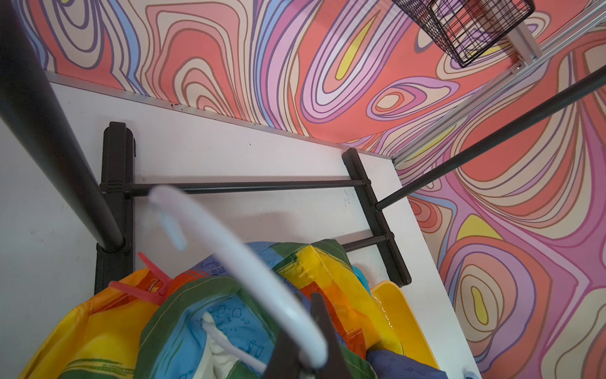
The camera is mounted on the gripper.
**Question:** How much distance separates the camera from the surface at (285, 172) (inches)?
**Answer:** 21 in.

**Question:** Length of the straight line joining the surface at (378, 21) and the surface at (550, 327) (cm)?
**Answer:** 77 cm.

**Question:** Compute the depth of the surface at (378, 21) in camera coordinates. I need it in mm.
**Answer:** 436 mm.

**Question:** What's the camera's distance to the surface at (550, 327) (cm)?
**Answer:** 50 cm.

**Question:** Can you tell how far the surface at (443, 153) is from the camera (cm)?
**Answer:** 75 cm.

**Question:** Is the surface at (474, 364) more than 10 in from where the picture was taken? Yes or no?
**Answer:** Yes.

